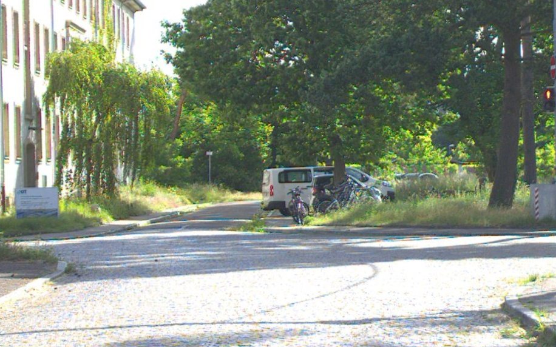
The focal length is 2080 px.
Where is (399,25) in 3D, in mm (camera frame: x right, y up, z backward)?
(3381, 4093, -57741)

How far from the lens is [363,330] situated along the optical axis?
19.9 m

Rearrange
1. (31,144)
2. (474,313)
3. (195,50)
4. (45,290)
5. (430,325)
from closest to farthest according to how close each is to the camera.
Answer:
(430,325) < (474,313) < (45,290) < (195,50) < (31,144)

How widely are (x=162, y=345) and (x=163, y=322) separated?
2.95 m

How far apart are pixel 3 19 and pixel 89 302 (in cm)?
4523

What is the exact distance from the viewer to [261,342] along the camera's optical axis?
18557mm

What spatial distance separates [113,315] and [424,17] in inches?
1398

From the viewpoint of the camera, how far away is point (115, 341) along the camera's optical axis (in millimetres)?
19091

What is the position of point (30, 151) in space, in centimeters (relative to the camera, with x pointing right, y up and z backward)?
(-897, 79, -7557)

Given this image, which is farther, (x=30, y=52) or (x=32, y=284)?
(x=30, y=52)

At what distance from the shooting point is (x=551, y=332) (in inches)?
751

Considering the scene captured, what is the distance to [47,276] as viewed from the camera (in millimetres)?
31118

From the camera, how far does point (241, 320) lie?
21294mm

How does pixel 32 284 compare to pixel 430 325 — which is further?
pixel 32 284

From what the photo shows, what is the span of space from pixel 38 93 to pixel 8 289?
50.2m

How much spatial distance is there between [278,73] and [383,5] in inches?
551

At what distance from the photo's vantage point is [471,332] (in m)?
19.6

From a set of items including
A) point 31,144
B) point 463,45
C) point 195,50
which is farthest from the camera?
point 31,144

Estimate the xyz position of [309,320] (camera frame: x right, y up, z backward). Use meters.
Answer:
(0.32, -1.49, -21.26)

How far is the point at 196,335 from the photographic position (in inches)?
767

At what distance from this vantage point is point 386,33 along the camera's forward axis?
2708 inches

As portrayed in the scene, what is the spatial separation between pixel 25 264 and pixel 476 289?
378 inches

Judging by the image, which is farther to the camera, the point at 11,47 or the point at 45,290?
the point at 11,47
